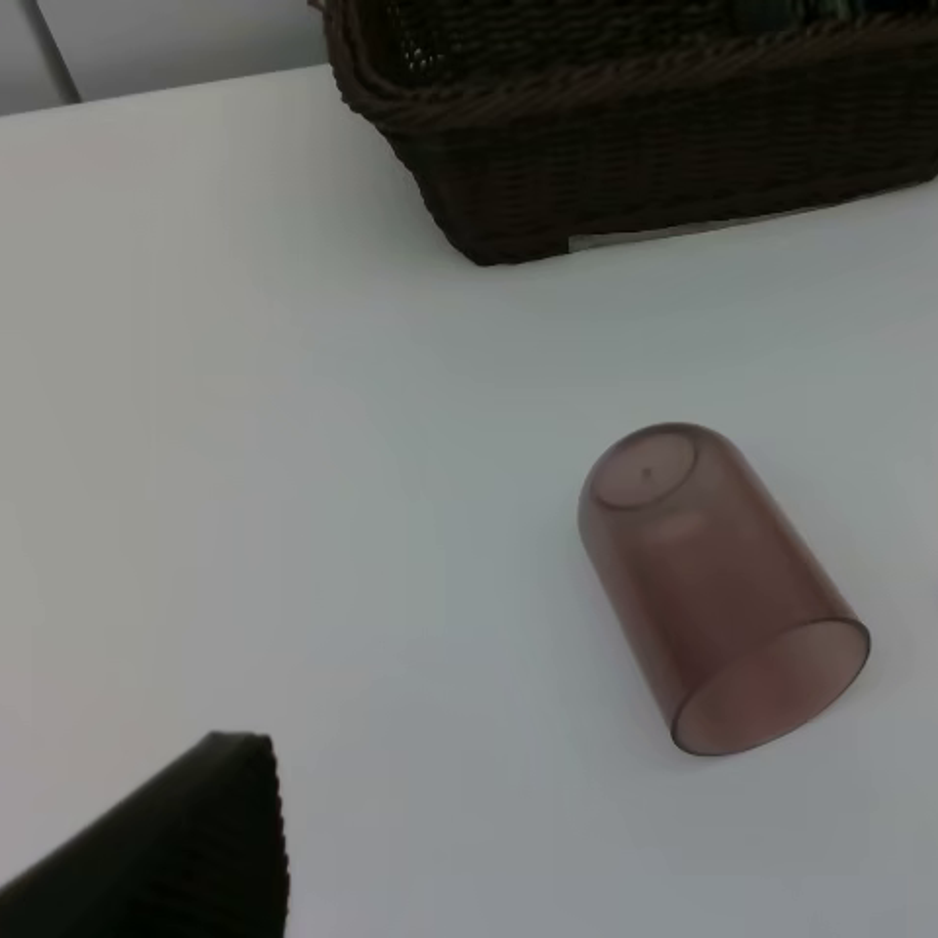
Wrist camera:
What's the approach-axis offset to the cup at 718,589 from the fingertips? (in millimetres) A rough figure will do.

191 mm.

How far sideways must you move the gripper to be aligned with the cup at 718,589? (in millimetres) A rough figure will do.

Right: 22 mm.

